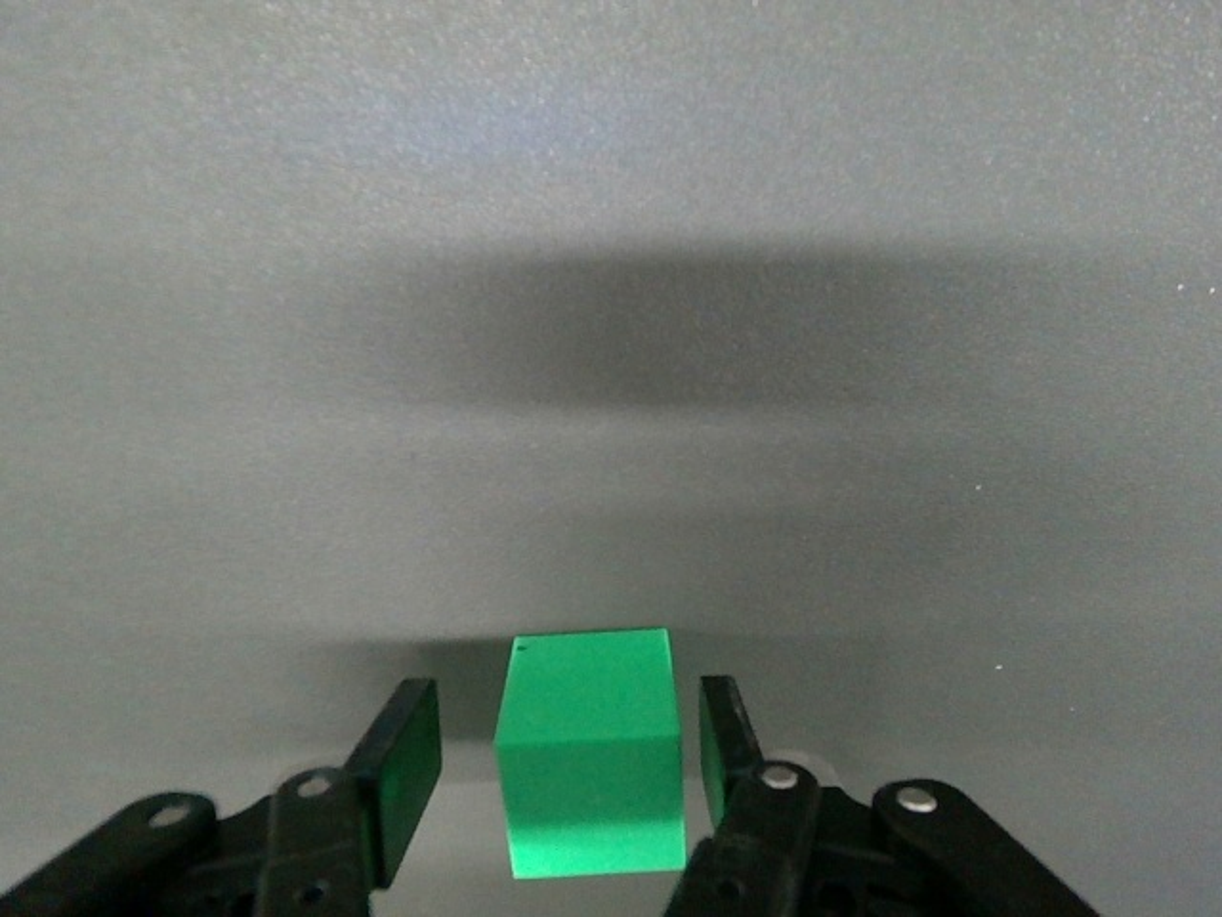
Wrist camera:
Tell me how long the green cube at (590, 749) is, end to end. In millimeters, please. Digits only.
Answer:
46
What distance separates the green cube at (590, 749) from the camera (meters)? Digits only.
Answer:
0.132
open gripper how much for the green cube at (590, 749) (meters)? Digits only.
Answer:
0.033
